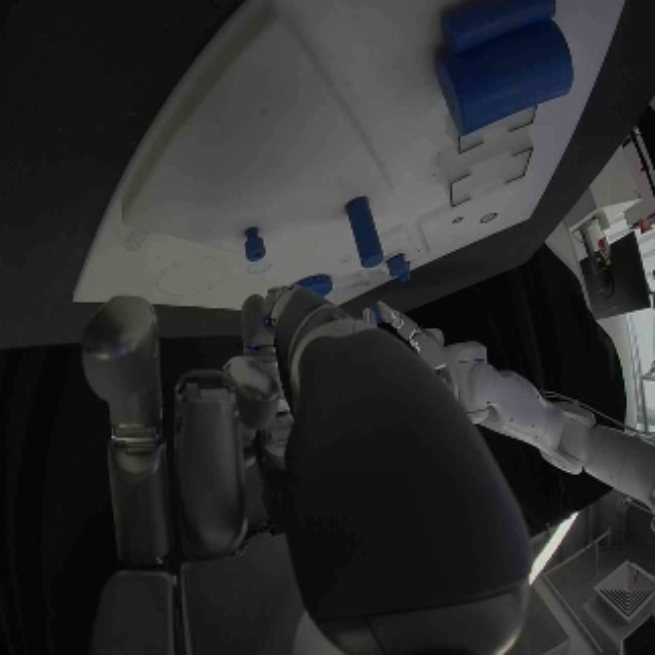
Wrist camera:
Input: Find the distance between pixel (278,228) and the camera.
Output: 0.178 m.
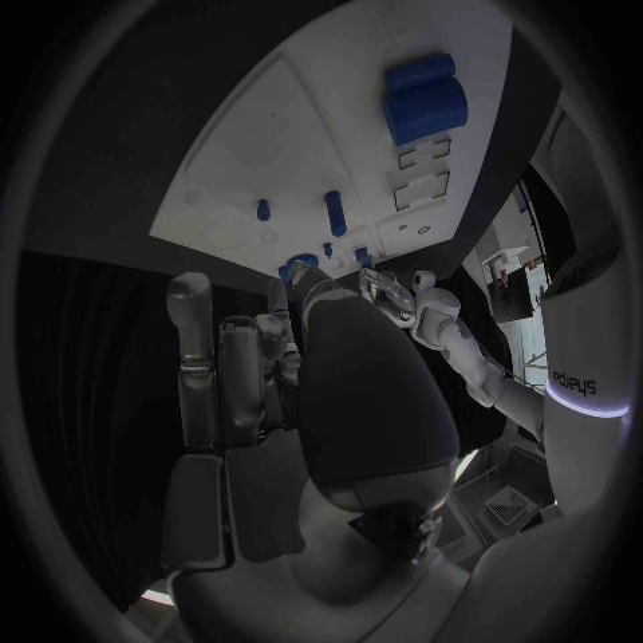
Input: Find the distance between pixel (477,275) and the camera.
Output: 1.249 m.
